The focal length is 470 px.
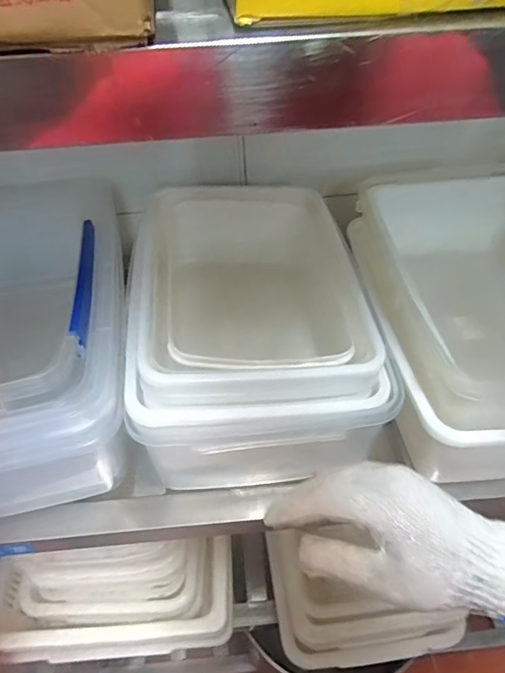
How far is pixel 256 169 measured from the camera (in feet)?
2.60

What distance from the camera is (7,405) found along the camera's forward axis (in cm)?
41.0

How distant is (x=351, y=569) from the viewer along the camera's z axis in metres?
0.32

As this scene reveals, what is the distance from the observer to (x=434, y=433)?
442 millimetres

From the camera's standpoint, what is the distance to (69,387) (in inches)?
17.17

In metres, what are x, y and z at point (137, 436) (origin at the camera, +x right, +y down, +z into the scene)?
(-0.108, 0.094, 0.446)

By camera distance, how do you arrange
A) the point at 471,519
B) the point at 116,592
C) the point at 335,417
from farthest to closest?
the point at 116,592 → the point at 335,417 → the point at 471,519

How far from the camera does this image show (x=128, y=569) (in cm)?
66.7

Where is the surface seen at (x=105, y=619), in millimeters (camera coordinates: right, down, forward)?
(-223, 428, 719)

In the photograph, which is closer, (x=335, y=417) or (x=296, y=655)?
(x=335, y=417)

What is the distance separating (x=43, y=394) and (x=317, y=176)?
56.6 centimetres

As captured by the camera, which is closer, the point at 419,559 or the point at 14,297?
the point at 419,559

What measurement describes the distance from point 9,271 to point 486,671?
1.47 m

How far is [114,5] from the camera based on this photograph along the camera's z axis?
172 mm

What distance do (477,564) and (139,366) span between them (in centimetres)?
30.2

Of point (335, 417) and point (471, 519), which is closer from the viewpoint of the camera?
point (471, 519)

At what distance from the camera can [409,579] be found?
30.3cm

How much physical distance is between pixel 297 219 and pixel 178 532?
40.1 centimetres

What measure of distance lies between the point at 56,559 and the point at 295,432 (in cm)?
38.2

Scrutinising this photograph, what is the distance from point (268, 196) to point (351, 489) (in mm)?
411

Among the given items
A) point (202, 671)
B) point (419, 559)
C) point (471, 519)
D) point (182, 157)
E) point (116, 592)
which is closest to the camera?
point (419, 559)

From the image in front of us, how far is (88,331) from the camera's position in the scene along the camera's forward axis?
0.48 metres

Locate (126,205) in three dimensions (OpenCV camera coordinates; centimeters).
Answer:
(-21.2, -22.0, 79.5)
